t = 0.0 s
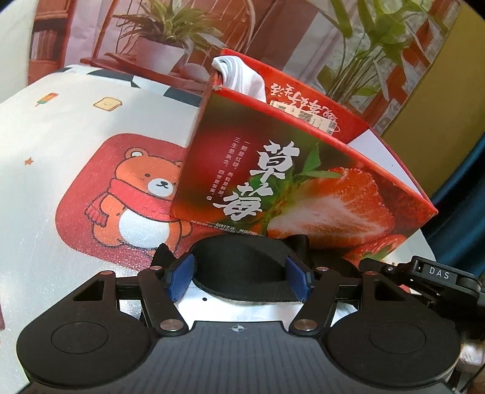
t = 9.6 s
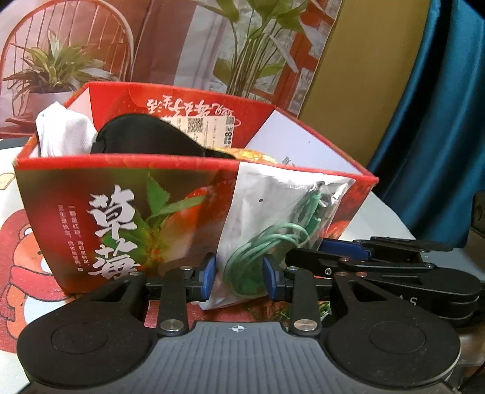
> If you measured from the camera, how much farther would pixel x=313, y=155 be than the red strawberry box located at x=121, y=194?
170 millimeters
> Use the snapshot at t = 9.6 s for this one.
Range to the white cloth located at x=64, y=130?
98 millimeters
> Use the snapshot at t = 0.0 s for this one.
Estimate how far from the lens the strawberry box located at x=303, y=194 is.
181 millimeters
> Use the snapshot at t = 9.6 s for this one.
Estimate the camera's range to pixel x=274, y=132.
340 millimeters
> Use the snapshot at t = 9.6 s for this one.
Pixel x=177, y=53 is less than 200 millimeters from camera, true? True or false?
false
